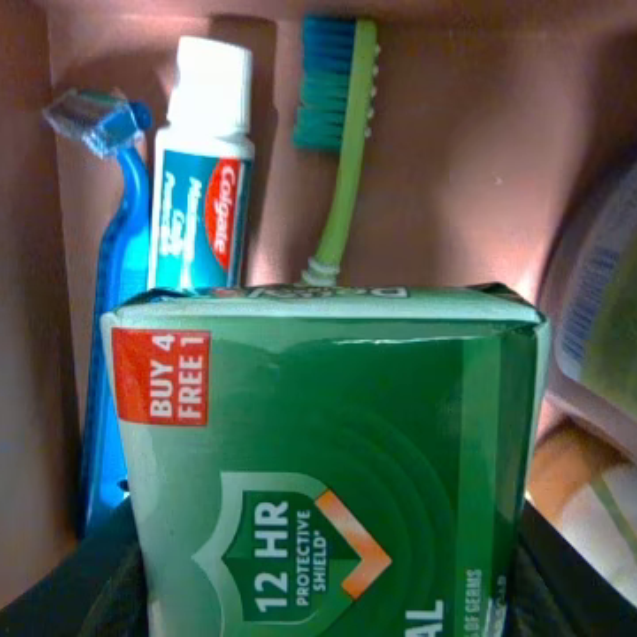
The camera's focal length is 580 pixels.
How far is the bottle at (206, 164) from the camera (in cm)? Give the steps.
Physical span ≈ 2.1 cm
Edges: (156, 161), (252, 167)
Span in the image = √((252 − 156)² + (167 − 161)²) = 96 px
Distance from the camera = focal length × physical span / span in the image = 580 × 2.1 / 96 = 12.7 cm
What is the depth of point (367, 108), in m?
0.133
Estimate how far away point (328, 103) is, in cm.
13.3
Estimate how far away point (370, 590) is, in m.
0.067
